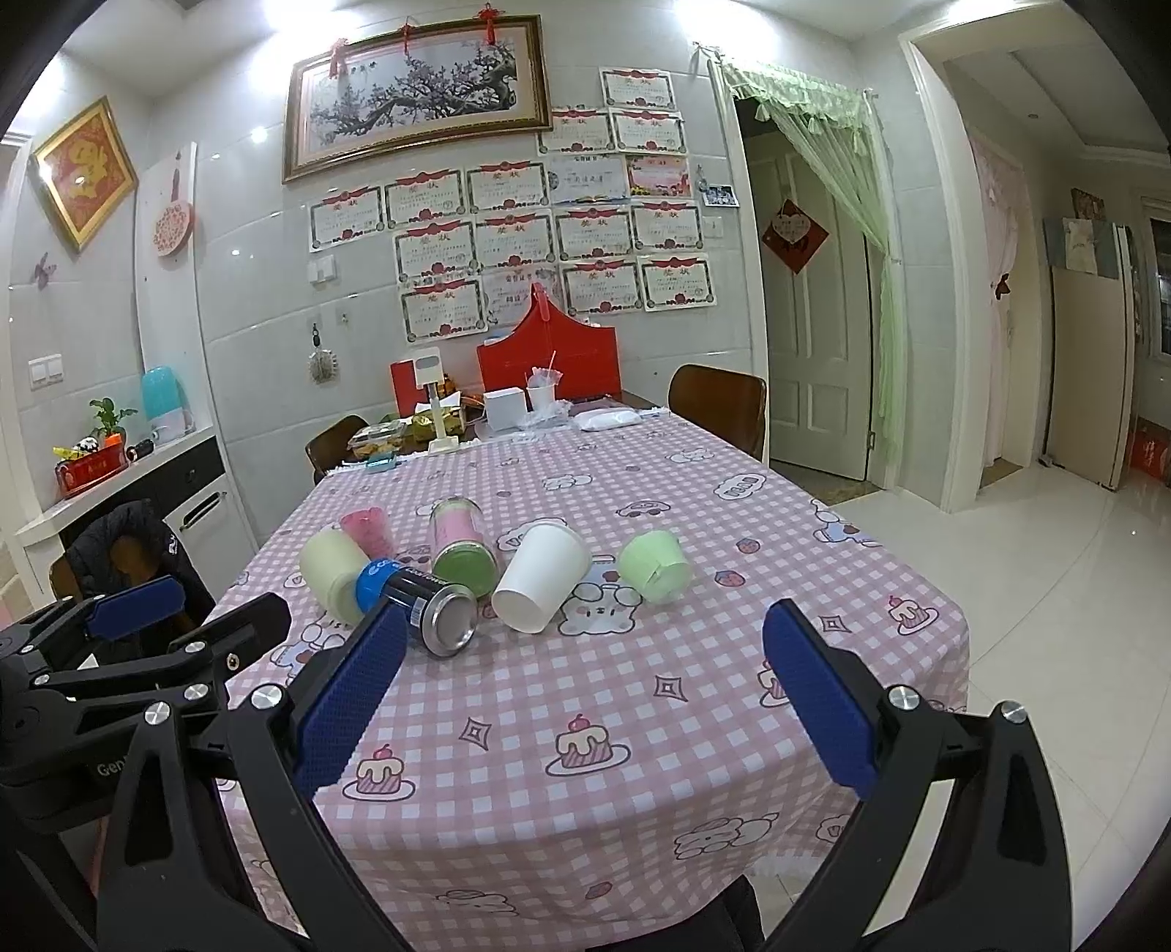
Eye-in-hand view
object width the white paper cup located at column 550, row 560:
59mm.
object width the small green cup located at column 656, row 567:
67mm.
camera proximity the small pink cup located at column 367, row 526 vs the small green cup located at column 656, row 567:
The small green cup.
